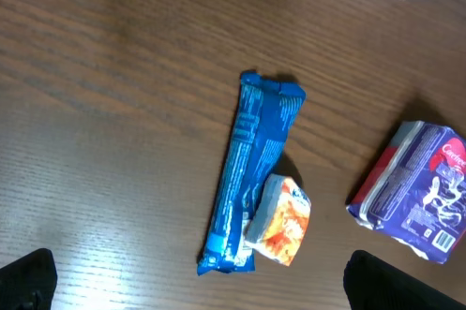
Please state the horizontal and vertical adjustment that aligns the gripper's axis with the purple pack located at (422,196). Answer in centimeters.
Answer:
The alignment correction needed for the purple pack located at (422,196) in the gripper frame is 22.6 centimeters to the right and 9.4 centimeters down.
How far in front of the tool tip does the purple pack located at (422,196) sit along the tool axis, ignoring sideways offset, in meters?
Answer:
Roughly 0.186 meters.
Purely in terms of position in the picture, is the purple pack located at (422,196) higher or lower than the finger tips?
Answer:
The purple pack located at (422,196) is higher in the picture.
